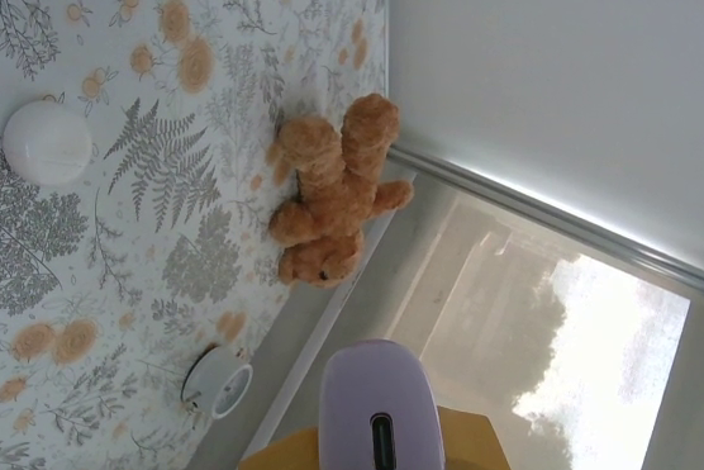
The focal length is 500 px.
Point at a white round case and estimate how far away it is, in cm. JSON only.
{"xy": [48, 141], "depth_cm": 27.8}
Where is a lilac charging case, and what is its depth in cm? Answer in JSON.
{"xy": [377, 413], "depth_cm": 7.8}
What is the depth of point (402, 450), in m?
0.07
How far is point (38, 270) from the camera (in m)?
0.33
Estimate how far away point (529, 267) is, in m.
0.94
